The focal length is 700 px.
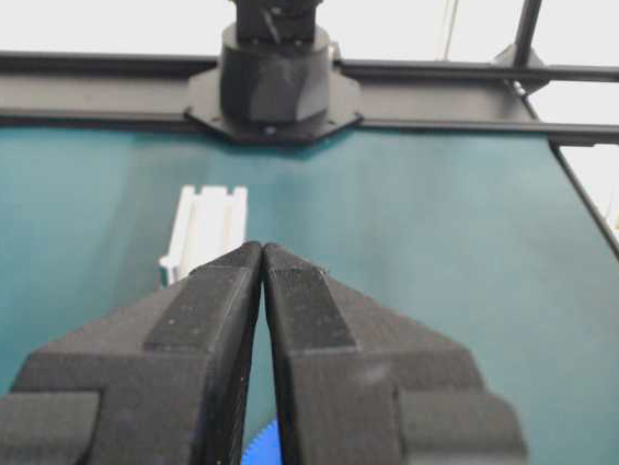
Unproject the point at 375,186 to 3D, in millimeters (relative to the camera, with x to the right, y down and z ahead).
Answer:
(78, -54, 836)

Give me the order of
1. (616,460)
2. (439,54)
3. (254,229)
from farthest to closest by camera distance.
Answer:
(439,54), (254,229), (616,460)

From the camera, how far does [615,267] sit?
70.8cm

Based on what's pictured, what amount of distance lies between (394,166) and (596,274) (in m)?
0.287

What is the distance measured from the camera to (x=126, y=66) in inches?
44.94

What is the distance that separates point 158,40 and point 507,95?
36.13 inches

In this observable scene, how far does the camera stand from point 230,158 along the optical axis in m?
0.891

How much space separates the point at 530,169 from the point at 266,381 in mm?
509

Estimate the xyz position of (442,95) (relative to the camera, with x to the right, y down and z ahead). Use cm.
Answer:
(20.8, -21.4, 110.3)

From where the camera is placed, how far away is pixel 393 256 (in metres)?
0.708

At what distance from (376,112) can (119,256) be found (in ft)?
1.626

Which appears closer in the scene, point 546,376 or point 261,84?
point 546,376

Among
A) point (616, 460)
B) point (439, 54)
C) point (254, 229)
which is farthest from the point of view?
point (439, 54)

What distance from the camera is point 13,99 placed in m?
1.025

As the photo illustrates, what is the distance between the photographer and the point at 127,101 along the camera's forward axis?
1.028 m

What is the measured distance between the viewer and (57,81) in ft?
3.608

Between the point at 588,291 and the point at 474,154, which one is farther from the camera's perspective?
the point at 474,154

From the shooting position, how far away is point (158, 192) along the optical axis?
31.71 inches

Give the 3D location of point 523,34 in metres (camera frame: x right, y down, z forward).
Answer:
(0.347, -0.322, 1.145)

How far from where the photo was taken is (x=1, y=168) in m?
0.848

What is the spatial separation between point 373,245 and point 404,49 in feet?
3.864

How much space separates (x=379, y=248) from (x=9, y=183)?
0.445 metres

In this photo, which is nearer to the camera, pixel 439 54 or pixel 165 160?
pixel 165 160
